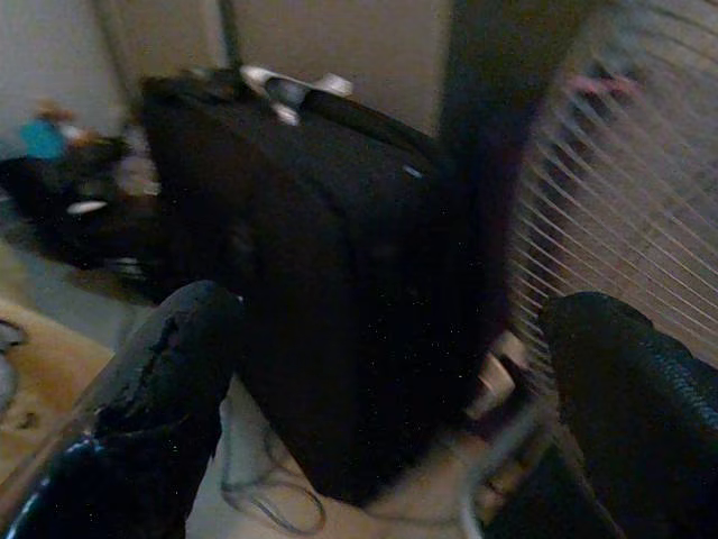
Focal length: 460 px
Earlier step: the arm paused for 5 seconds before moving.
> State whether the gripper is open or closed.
Open
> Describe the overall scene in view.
A large black suitcase stands on a pale floor in a dim, cluttered room, with a wire fan grille to its right. Two dark gripper fingers reach in from the bottom of the view, and a thin cable lies on the floor between them. A pile of dark items with a bit of teal sits at the left, and part of a light wooden surface shows at the lower left.
> How far into the scene is the surface at (154, 440), counting from the camera (centimeters)? Number only.
6.2
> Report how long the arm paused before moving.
The arm paused for 5 seconds.
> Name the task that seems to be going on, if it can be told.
Unclear; nothing is being gripped
